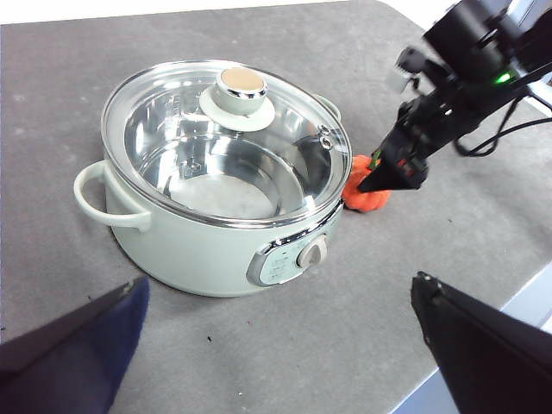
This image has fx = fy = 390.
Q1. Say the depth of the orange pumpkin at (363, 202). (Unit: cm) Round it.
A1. The orange pumpkin at (363, 202) sits 52 cm from the camera.

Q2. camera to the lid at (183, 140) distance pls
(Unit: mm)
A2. Seen from the camera, the lid at (183, 140) lies at a depth of 462 mm.

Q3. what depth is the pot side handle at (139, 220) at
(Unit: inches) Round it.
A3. In this image, the depth of the pot side handle at (139, 220) is roughly 13 in.

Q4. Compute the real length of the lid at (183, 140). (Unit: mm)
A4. The span of the lid at (183, 140) along its longest direction is 238 mm.

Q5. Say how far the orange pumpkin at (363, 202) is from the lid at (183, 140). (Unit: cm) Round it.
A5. The distance separating the orange pumpkin at (363, 202) and the lid at (183, 140) is roughly 24 cm.

